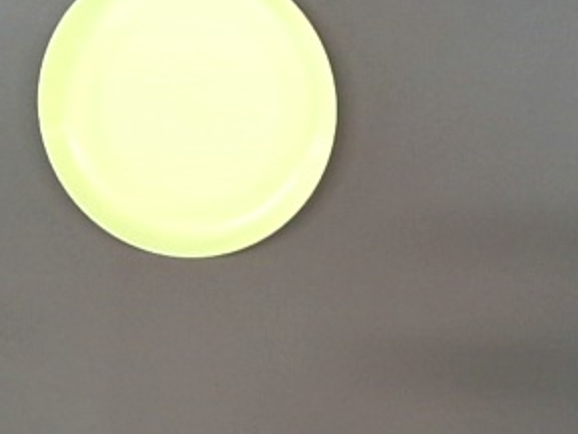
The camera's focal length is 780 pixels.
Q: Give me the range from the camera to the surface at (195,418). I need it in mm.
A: Close to 544 mm.
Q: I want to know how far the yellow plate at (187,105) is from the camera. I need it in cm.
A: It's roughly 50.3 cm from the lens.
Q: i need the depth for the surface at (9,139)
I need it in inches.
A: About 20.0 in from the camera.
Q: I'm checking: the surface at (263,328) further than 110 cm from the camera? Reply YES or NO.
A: NO
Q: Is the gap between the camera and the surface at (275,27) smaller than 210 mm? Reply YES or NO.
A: NO
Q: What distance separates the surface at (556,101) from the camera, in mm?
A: About 500 mm.
